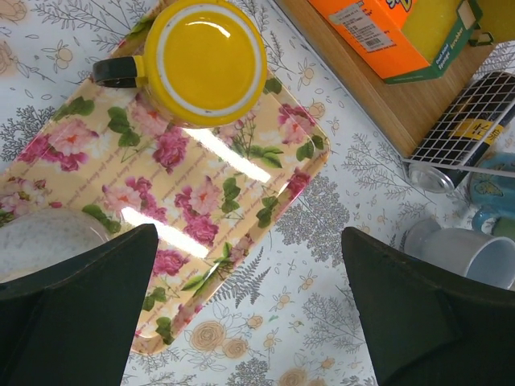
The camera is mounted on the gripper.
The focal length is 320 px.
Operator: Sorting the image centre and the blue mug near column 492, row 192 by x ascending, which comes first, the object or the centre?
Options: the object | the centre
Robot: the centre
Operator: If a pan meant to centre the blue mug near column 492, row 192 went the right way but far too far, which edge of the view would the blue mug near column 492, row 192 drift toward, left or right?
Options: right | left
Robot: left
